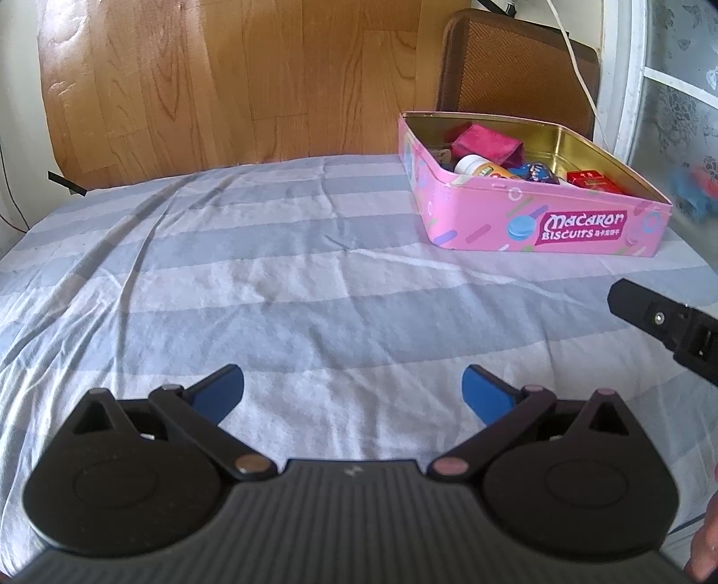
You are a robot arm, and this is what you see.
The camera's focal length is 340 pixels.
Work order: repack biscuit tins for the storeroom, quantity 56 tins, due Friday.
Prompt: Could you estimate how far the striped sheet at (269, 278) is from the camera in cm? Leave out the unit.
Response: 26.2

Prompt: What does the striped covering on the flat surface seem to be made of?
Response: Woven fabric

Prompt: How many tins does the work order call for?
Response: 56 tins

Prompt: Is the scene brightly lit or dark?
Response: Brightly lit

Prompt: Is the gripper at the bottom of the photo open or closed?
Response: The gripper is open.

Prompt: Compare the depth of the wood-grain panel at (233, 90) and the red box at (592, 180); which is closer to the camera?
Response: red box

